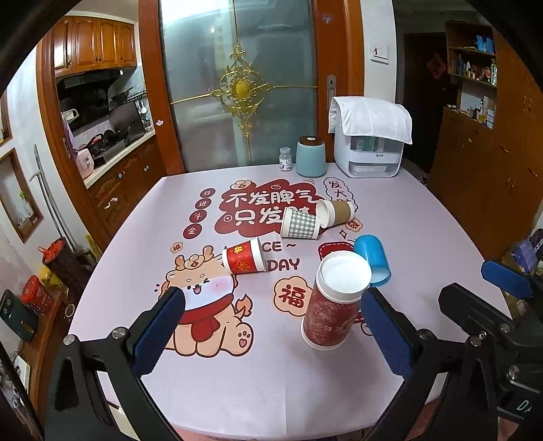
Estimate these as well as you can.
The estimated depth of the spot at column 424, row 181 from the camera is 2129 millimeters.
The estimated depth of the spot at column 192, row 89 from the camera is 664 millimeters.
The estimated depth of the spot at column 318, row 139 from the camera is 689 millimeters.
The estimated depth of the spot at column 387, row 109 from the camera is 563 millimeters.
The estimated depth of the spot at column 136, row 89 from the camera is 1624 millimeters.
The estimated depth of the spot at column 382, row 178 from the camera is 734 millimeters.
